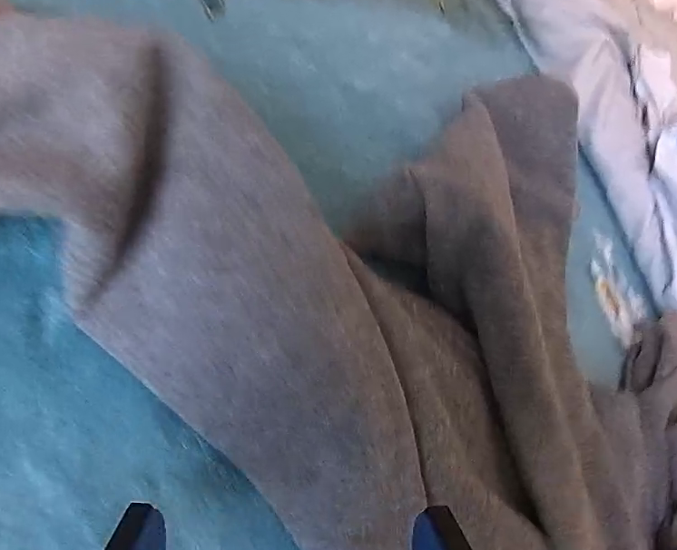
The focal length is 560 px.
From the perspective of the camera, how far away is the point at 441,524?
9.9cm

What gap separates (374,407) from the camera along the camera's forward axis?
5.50 inches

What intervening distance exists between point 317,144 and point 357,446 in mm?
135

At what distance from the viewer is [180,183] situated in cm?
12.7

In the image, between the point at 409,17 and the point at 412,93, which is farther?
the point at 409,17

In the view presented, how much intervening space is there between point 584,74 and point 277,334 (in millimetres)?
432

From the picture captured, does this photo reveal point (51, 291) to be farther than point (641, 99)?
No

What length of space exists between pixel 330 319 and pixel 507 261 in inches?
3.21

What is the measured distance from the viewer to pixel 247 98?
0.705 ft

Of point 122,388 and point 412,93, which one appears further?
point 412,93

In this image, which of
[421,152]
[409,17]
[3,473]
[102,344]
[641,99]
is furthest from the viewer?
[641,99]

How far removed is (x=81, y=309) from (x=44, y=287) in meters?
0.020

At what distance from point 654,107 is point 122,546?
1.935ft

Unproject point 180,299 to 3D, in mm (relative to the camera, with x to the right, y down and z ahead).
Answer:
(-37, 5, 126)

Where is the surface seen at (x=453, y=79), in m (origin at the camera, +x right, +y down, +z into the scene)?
(0.077, -0.131, 0.350)

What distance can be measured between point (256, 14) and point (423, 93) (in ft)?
0.362

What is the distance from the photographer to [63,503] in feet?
0.377

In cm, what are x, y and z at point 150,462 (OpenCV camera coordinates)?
(-4.9, 4.8, 13.4)

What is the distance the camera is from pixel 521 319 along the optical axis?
187mm

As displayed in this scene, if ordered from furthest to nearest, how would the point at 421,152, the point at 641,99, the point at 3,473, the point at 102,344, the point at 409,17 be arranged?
the point at 641,99, the point at 409,17, the point at 421,152, the point at 102,344, the point at 3,473

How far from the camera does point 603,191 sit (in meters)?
0.456

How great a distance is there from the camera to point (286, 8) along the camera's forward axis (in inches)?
10.43

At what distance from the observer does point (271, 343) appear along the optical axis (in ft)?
0.430
